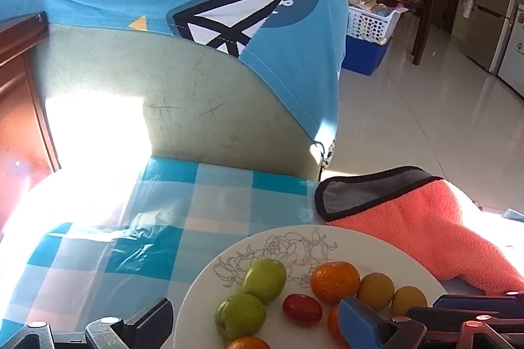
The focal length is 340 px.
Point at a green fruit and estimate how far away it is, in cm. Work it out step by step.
Pixel: (265, 280)
Edge pixels: (248, 269), (282, 289)
Size in the image = sqrt((282 - 248)**2 + (289 - 269)**2) = 39 px
True size ~ 2.7 cm
Distance from the camera = focal length * true size / size in the image = 340 * 2.7 / 39 = 23.5 cm
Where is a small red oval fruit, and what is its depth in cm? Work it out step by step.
Pixel: (302, 308)
Edge pixels: (283, 302), (321, 318)
Size in the image = sqrt((321 - 283)**2 + (318 - 302)**2) = 41 px
True size ~ 2.8 cm
Distance from the camera = focal length * true size / size in the image = 340 * 2.8 / 41 = 23.2 cm
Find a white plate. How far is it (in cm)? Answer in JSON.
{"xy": [202, 307], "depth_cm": 21.9}
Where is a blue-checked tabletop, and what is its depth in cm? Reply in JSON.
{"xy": [166, 235], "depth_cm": 28.1}
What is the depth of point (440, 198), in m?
0.294
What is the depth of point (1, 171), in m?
0.249
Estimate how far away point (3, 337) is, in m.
0.191
